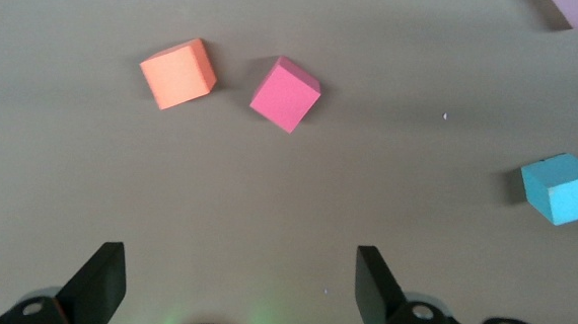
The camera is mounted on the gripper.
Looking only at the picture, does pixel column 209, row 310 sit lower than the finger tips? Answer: yes
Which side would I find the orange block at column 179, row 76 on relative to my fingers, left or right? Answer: left
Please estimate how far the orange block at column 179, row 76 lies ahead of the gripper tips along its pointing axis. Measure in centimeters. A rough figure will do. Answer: 30
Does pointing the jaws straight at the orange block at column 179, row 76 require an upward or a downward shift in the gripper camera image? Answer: up
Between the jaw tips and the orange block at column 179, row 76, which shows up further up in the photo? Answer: the orange block at column 179, row 76
